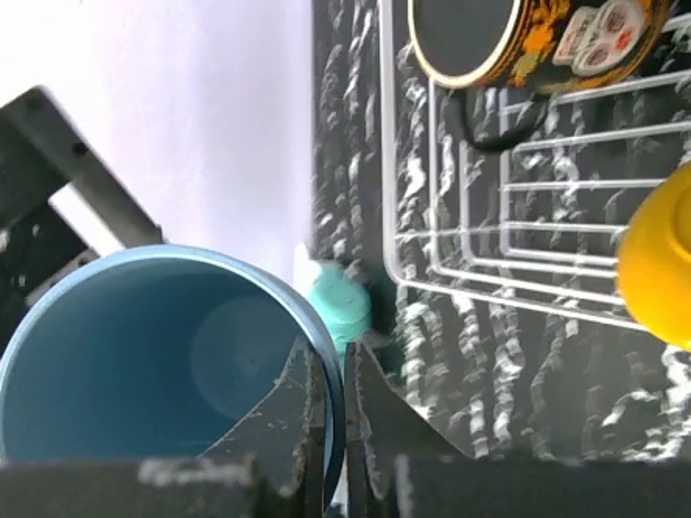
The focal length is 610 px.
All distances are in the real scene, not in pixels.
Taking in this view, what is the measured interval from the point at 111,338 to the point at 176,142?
64.3 centimetres

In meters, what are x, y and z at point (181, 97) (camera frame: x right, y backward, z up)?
(-0.203, -0.754, 0.200)

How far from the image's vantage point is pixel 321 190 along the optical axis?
0.814 m

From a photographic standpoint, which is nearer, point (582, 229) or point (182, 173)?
point (582, 229)

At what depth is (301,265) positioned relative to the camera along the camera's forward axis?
822 millimetres

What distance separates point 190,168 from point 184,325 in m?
0.629

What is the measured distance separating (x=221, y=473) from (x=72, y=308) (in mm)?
116

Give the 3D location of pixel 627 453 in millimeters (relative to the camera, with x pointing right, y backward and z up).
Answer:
(197, -421, -136)

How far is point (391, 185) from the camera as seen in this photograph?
66.0cm

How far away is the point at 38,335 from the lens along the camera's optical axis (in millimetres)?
138

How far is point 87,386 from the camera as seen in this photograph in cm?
15.5

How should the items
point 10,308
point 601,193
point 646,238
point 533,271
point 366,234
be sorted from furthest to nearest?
point 366,234
point 533,271
point 601,193
point 10,308
point 646,238

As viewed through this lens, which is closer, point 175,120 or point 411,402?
point 411,402

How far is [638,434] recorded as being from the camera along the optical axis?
0.412 m

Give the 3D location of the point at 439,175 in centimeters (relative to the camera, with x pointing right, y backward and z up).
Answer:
(9.0, -58.5, 8.0)

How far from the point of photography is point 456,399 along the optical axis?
1.931 ft

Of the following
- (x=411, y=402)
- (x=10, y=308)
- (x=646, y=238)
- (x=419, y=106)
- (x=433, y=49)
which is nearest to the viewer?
(x=411, y=402)

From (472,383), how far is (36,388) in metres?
0.474

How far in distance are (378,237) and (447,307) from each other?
137mm

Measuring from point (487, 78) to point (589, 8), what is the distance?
0.061 m

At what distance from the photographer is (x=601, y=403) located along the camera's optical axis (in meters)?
0.438

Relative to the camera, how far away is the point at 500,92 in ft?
1.654

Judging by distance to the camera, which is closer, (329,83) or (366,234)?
(366,234)
